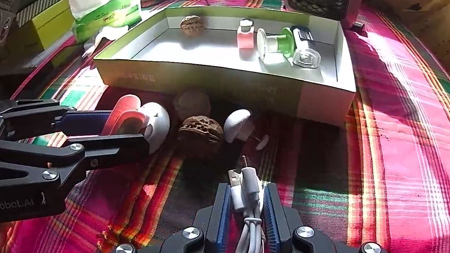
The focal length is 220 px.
Give your best guess for how wide the dark walnut seen at (x=201, y=136) is. Use metres.
Answer:
0.029
Can you tell how far the dark walnut seen at (x=201, y=136) is from the camera? Use metres.
Answer:
0.132
Tell me how far into the scene the box seen at (x=282, y=86) sits, measured from the camera. Use metres.
Answer:
0.144
